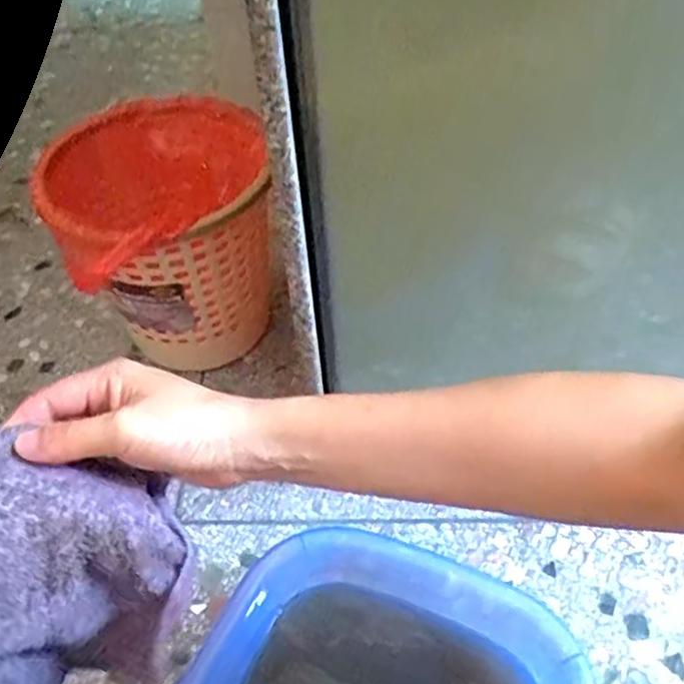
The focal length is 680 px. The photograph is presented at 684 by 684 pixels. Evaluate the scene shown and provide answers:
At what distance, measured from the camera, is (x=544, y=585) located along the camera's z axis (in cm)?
65.5

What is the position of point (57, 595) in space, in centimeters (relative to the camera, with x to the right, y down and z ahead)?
(-15.4, 13.8, 36.9)

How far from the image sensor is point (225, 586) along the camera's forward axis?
2.191 ft

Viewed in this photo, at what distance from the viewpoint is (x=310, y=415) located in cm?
35.2

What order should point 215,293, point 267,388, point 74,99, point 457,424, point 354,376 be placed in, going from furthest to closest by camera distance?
point 74,99
point 354,376
point 267,388
point 215,293
point 457,424

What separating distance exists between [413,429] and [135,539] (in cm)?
16.7

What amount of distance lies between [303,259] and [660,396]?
0.26 metres

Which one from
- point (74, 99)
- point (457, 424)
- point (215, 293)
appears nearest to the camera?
point (457, 424)

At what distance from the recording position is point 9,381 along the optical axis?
84.9cm

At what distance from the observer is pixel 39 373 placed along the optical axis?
0.85 m

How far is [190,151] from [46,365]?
0.32 meters

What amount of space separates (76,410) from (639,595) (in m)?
0.55

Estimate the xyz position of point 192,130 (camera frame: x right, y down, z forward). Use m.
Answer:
(-0.171, -0.242, 0.785)

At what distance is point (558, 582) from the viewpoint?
0.66 m

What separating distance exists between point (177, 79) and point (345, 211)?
0.69 m

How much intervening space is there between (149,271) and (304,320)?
0.23m

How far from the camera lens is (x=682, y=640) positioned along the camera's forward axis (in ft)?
2.03

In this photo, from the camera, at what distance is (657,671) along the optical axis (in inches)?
23.72

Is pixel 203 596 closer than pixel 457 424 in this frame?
No

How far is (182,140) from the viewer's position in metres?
0.79

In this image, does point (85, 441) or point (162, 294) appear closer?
point (85, 441)

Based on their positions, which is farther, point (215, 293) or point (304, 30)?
point (215, 293)

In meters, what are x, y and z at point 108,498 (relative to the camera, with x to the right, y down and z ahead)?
(-0.125, 0.084, 0.365)
